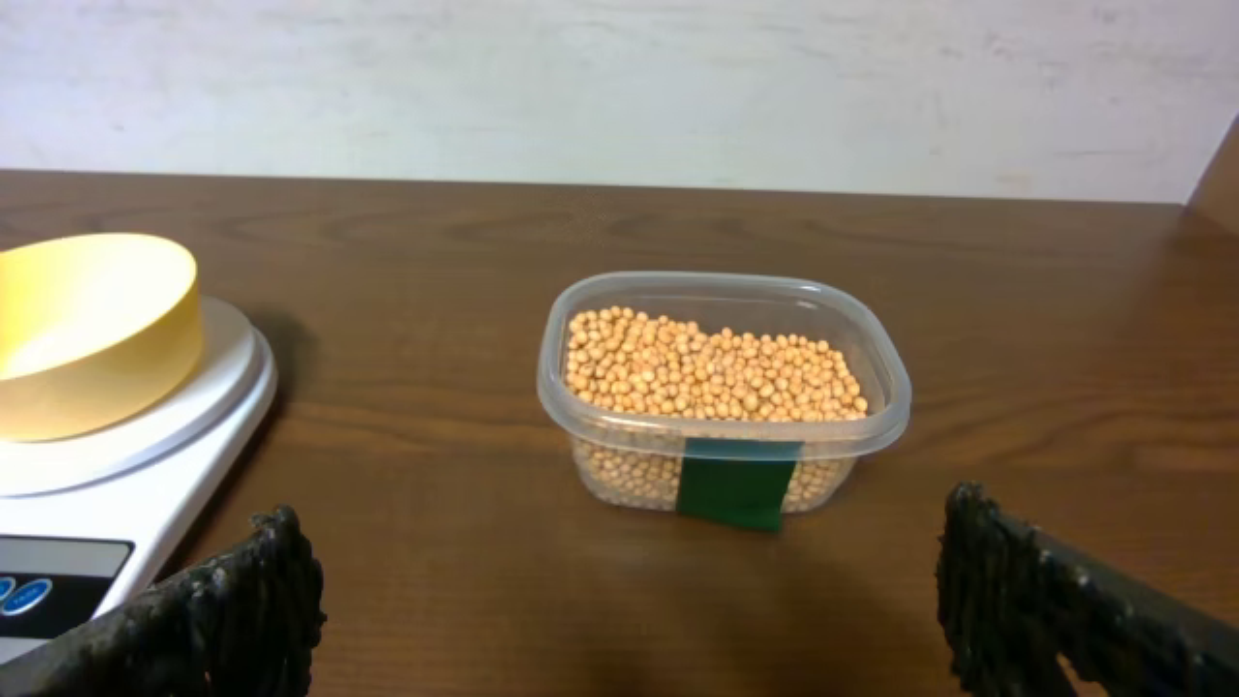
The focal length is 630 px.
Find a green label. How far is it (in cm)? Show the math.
Location: (736, 486)
Edges: (682, 472), (786, 487)
Size in the image = √((786 - 682)² + (487 - 472)²) = 105 px
Actual size ≈ 4.6 cm
Depth = focal length × actual size / size in the image = 630 × 4.6 / 105 = 27.6 cm
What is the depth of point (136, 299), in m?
0.330
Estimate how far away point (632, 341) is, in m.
0.307
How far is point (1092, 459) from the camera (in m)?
0.332
